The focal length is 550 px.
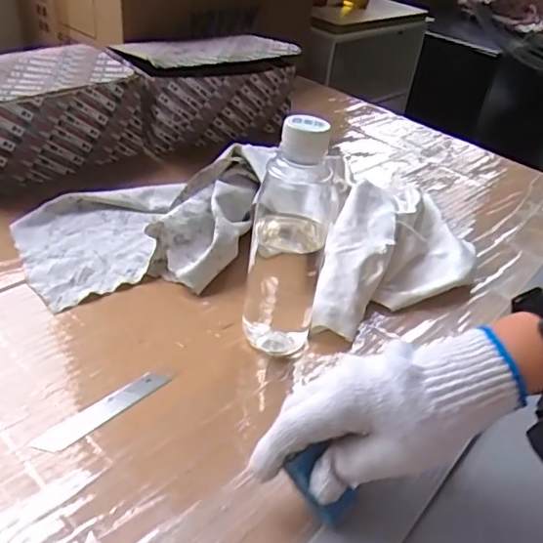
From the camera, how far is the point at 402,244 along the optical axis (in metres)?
0.566

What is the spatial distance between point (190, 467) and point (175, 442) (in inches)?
0.89

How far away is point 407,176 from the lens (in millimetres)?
790

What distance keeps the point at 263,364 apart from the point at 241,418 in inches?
2.17

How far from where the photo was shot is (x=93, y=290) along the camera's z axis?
0.505 m

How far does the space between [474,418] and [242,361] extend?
213 millimetres

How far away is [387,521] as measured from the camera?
33.4cm

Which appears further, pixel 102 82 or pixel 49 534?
pixel 102 82

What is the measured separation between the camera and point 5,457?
35.9 centimetres

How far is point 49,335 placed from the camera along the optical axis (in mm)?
453

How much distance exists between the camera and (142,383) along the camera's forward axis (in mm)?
421

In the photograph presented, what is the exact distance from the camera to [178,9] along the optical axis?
0.869 metres

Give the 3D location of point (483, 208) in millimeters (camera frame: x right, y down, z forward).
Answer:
(279, -83, 722)

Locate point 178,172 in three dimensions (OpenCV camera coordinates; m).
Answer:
(-0.127, -0.135, 0.751)

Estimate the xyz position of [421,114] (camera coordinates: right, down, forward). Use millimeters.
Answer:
(499, -521, 1829)

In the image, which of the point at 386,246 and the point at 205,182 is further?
the point at 205,182

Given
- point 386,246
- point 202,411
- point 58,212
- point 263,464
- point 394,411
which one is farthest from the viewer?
point 58,212

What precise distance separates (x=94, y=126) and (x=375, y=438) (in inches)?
21.13

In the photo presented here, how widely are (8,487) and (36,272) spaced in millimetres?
228

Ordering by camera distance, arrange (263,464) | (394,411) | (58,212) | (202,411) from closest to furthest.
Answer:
(394,411) → (263,464) → (202,411) → (58,212)

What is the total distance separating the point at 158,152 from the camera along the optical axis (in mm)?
757

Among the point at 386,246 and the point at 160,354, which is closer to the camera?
the point at 160,354

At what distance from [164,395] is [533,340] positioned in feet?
0.847
